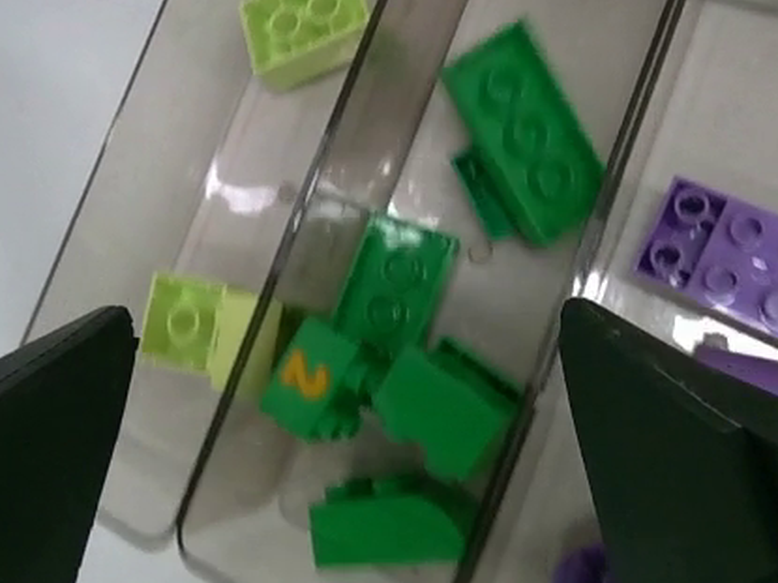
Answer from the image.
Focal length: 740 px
If the purple lego @ (739, 259) were nudged slightly to the right from the camera's view, would the purple lego @ (739, 259) and the yellow-green lego @ (302, 25) end up closer together or further apart? further apart
Setting something down next to the small dark green lego @ (390, 522) but not between the purple lego @ (739, 259) and the small dark green lego @ (390, 522), which side of the small dark green lego @ (390, 522) should it go, right or left? left
In top-left-origin pixel coordinates, would checking whether the y of the small dark green lego @ (390, 522) exceeds the y of the purple lego @ (739, 259) return true? yes
